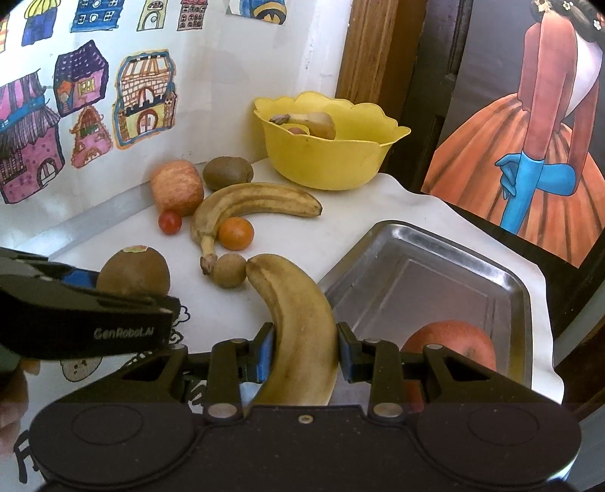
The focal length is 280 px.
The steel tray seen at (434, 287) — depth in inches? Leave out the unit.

10.5

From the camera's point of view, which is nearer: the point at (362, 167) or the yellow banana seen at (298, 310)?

yellow banana seen at (298, 310)

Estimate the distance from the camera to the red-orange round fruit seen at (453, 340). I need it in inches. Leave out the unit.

5.9

